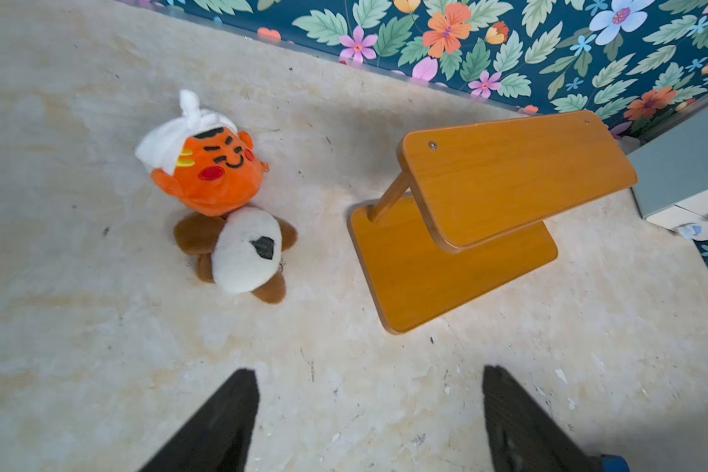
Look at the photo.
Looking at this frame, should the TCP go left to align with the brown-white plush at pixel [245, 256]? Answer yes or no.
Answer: yes
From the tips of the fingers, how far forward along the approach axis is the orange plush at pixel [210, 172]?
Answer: about 7.6 inches
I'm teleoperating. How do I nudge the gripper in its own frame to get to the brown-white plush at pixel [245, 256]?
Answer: 4.4 inches left, 3.0 inches down, 6.5 inches forward
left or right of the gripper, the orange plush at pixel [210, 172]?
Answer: left
